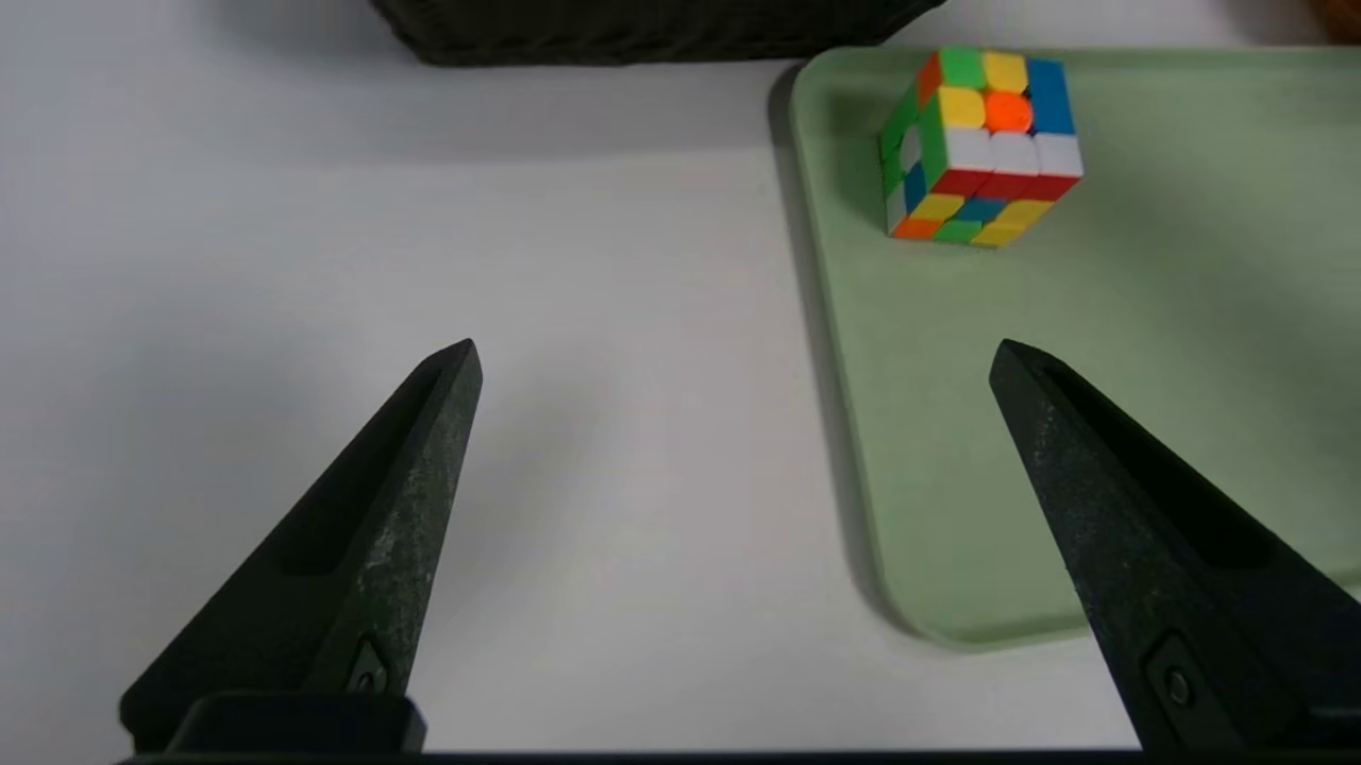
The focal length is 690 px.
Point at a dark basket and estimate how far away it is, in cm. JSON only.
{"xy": [465, 33], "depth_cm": 27.9}
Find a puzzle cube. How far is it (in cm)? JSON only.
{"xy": [980, 157], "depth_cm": 25.7}
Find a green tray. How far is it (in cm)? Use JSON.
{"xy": [1178, 283], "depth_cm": 32.0}
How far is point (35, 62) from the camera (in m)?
0.284
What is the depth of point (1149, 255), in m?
0.322
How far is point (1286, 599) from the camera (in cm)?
6.9
